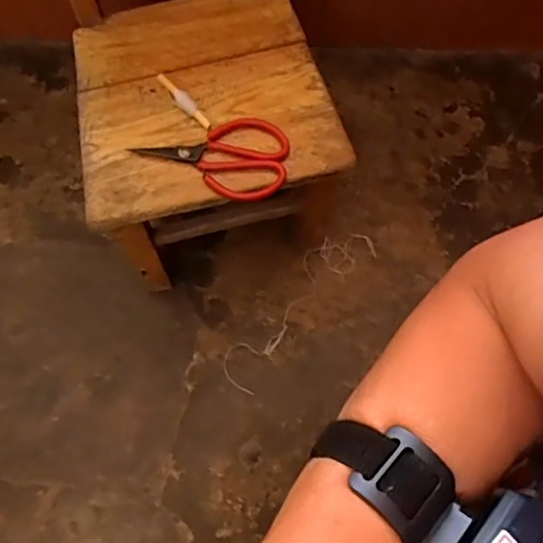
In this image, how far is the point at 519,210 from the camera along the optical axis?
33.52 inches

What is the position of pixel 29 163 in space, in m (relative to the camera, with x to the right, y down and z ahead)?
(-0.360, -0.160, 0.857)

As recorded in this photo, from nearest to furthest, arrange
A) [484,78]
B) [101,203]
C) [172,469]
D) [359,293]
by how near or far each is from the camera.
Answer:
1. [101,203]
2. [172,469]
3. [359,293]
4. [484,78]

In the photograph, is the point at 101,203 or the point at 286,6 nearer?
the point at 101,203

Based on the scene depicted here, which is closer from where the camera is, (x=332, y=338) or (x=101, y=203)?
(x=101, y=203)

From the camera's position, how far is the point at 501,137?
894mm

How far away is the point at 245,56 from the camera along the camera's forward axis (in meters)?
0.62

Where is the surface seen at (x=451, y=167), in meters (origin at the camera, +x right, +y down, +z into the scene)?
(0.273, -0.157, 0.873)

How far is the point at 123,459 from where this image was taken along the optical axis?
0.73 m

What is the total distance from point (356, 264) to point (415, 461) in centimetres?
58.3

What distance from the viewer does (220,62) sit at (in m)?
0.62

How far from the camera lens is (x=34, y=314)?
781 mm

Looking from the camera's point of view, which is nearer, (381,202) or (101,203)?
(101,203)

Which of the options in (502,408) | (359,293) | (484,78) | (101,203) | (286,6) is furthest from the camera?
(484,78)

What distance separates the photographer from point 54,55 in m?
0.92

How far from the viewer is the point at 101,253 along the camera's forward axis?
819mm

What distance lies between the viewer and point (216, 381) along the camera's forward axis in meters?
0.77

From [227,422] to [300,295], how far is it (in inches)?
7.74

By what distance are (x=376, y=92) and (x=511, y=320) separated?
28.26 inches

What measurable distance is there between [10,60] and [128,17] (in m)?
0.41

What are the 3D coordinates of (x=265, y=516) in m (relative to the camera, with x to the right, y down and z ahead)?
(-0.008, 0.302, 0.711)

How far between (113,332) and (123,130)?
295mm

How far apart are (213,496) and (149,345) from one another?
21.0cm
